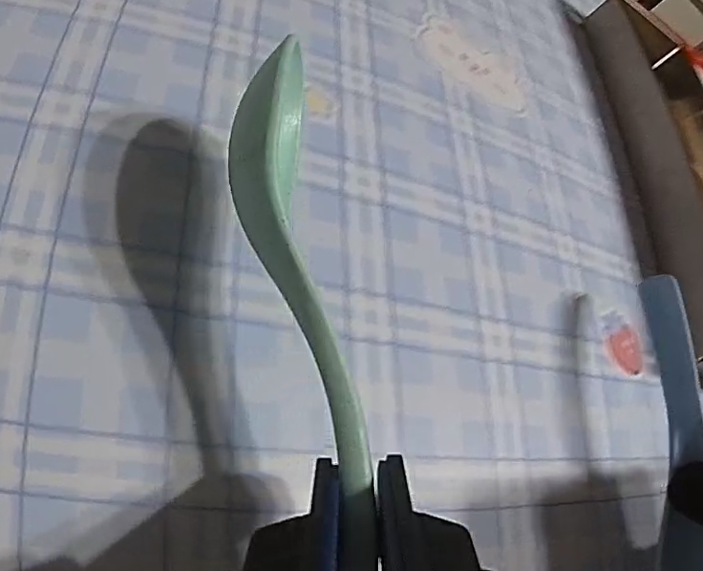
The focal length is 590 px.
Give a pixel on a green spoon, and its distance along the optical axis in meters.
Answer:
(275,171), 0.127 meters

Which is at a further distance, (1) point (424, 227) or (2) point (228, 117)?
(1) point (424, 227)

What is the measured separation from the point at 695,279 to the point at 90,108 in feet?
0.908

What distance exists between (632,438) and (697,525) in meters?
0.060

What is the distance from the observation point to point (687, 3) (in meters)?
1.285

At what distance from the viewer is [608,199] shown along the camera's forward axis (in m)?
0.290

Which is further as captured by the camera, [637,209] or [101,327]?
[637,209]

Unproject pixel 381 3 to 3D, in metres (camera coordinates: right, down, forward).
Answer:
(0.014, -0.136, 0.260)

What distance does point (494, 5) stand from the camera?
1.057 ft

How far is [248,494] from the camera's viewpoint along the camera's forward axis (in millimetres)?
140

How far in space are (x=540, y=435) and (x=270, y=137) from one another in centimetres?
13.9

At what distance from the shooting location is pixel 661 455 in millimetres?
230

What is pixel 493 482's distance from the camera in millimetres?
178

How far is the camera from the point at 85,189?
15.1cm

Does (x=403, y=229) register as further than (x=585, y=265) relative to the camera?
No

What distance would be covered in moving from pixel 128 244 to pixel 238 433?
0.058 metres

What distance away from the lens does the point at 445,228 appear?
21.4cm

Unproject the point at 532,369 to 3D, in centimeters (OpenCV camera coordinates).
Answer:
(6.6, 3.0, 20.8)
